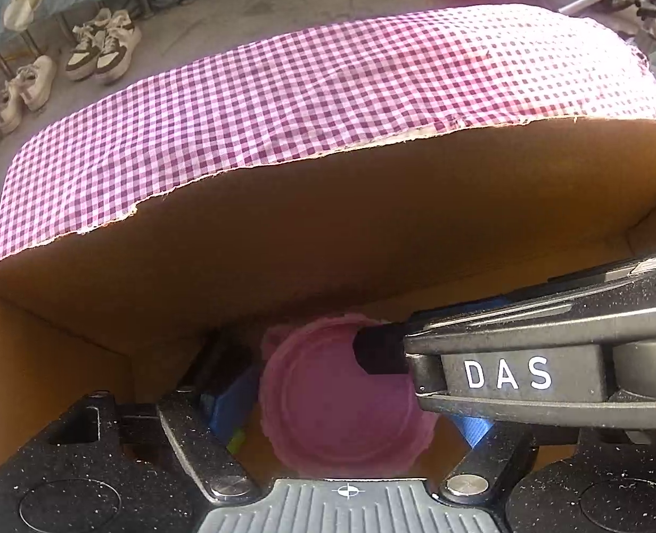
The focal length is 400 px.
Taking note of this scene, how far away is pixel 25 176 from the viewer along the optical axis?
232mm

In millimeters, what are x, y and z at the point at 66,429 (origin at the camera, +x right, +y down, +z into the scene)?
(-61, 37, 72)

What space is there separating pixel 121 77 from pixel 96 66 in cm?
9.4

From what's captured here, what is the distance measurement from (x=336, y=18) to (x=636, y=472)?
3.872 ft

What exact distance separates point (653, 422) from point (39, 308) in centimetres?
16.3

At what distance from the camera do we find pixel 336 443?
129mm

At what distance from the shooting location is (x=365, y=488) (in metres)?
0.06

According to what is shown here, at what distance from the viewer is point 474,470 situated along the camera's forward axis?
64 millimetres

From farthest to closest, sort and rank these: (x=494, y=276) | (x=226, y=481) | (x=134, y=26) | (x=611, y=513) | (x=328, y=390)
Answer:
1. (x=134, y=26)
2. (x=494, y=276)
3. (x=328, y=390)
4. (x=226, y=481)
5. (x=611, y=513)

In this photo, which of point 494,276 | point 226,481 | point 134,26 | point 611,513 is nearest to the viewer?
point 611,513

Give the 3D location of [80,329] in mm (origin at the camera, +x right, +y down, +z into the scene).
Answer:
(-94, 23, 130)

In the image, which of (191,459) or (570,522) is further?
(191,459)

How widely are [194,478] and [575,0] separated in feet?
3.00

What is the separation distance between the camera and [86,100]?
90.3cm

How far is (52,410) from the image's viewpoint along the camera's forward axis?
103 mm

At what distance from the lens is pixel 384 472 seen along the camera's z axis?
12.5 cm

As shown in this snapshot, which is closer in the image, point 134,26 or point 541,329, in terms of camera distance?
point 541,329

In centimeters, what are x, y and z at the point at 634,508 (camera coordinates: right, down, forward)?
(5.0, 3.9, 4.2)

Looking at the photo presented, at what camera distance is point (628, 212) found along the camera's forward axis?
156mm

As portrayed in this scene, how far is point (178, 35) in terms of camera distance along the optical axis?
38.58 inches

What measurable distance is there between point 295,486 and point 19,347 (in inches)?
3.91

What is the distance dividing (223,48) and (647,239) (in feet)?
3.47
